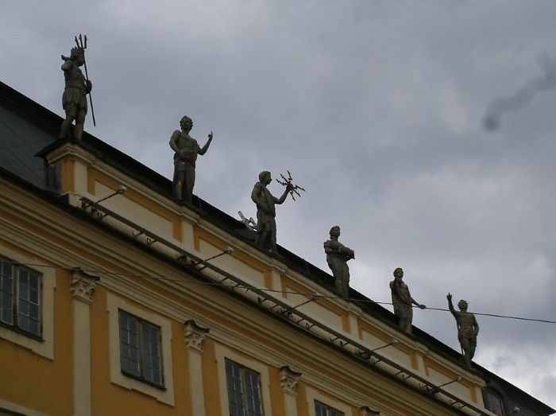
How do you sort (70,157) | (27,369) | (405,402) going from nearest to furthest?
(27,369), (70,157), (405,402)

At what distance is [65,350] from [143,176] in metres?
6.57

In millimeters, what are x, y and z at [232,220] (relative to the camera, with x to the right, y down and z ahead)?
(-1112, 309, 27875)

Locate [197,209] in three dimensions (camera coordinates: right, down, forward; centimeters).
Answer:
(-171, 3, 2431)

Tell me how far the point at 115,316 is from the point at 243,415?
373 centimetres

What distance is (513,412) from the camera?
32.6m

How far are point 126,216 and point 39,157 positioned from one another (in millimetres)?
2118

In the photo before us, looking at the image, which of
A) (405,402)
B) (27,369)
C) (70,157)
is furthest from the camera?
(405,402)

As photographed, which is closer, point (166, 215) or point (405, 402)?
point (166, 215)

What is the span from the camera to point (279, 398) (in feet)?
79.6

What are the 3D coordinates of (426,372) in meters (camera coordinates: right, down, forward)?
(3.92, 4.35, 30.28)

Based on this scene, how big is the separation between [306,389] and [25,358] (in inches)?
324

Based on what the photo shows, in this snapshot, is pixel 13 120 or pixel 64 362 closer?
pixel 64 362

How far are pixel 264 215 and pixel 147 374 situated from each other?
21.8 feet

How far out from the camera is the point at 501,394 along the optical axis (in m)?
34.9

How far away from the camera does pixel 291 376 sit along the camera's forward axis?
24703 millimetres

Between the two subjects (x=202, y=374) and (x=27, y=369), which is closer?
(x=27, y=369)

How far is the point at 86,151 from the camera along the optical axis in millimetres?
22234

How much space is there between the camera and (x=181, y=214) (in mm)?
24016

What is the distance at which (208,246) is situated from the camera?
24.5 m

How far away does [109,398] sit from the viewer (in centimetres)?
1992

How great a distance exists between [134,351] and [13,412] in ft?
11.7

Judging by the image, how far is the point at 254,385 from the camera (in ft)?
78.3
